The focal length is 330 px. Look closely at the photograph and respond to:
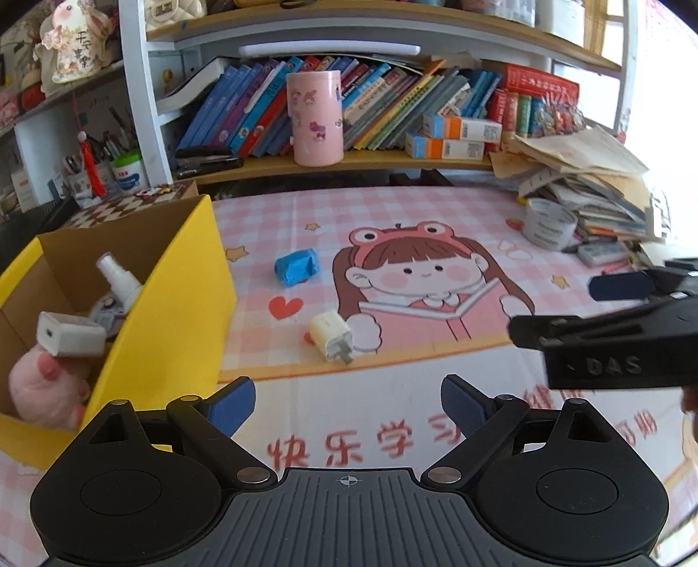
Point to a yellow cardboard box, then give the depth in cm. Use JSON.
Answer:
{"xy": [183, 305], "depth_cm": 19.3}

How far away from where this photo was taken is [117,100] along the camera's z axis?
21.61 inches

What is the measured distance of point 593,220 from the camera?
0.399 meters

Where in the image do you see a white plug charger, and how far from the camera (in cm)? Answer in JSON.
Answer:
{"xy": [332, 336], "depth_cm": 24.7}

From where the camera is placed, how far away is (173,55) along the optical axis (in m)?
0.476

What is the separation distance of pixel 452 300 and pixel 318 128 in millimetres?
340

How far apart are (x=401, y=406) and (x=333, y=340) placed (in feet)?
0.233

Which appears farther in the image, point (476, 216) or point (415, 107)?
point (415, 107)

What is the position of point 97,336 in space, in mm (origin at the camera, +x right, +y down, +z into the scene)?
(-201, 29, 201)

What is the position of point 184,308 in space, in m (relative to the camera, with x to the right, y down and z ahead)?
(-0.109, 0.005, 0.195)

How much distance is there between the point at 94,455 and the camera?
0.174 ft

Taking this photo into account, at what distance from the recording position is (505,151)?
0.524 meters

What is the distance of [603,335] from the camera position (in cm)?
10.2

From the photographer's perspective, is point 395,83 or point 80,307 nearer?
point 80,307

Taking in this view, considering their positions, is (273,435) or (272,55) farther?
(272,55)

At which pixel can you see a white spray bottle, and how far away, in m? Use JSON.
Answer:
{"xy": [120, 279], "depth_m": 0.204}

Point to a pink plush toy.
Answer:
(46,393)

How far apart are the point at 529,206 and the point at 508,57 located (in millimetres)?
532

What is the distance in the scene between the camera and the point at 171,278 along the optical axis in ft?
0.584

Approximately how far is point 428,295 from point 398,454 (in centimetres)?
16.8

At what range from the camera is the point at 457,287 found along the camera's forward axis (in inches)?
12.86
